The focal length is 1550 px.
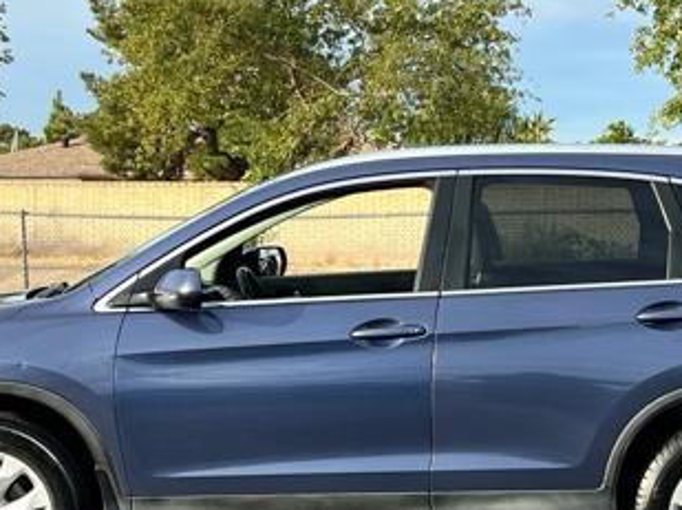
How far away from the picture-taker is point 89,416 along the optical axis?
597 cm

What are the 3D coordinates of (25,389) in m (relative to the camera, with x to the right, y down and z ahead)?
(-1.20, 0.52, 5.99)

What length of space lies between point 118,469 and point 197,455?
1.05 feet

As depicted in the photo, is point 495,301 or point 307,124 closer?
point 495,301

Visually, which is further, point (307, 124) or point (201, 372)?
point (307, 124)

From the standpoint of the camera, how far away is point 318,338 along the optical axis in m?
5.88

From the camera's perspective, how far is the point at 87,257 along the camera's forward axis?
131ft

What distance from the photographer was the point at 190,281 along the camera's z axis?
587cm

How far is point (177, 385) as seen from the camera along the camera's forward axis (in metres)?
5.93

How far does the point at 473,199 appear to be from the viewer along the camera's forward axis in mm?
6024

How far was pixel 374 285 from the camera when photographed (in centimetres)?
630

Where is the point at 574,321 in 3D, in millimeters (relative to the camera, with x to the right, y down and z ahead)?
(875, 247, 5768)

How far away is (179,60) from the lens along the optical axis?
2897 cm

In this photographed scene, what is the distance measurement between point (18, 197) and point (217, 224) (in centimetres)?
4237

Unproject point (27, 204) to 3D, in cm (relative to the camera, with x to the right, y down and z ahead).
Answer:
(-934, -151, 4694)

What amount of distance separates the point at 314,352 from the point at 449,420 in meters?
0.57

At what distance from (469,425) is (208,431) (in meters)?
0.99

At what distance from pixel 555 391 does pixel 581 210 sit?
76 centimetres

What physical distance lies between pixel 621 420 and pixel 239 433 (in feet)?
4.73

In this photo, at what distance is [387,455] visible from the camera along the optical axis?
5.84 m

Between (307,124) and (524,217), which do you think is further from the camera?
(307,124)
